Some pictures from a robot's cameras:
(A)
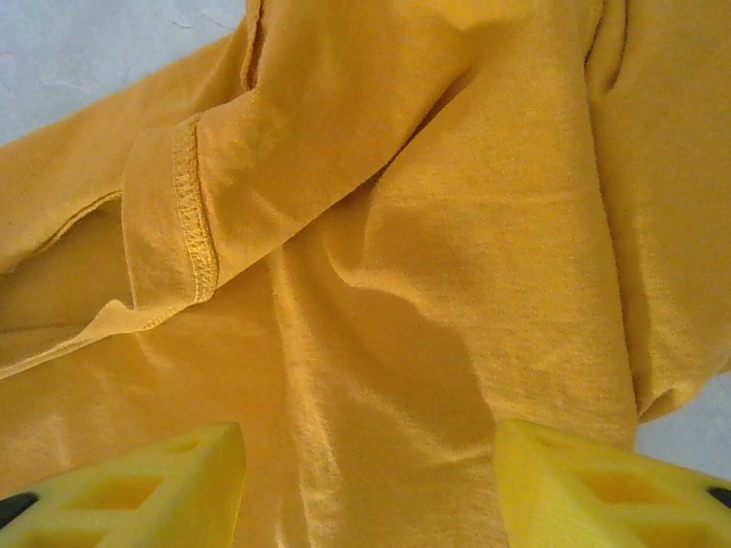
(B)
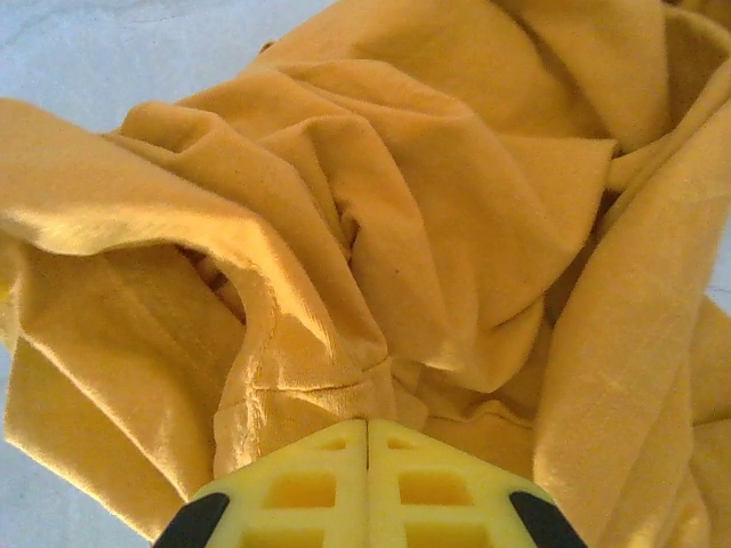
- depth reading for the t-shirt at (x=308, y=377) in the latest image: 9.7 cm.
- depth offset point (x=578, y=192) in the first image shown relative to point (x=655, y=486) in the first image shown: 6.5 cm.
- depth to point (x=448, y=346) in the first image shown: 14.9 cm.
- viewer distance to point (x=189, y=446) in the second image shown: 11.5 cm.
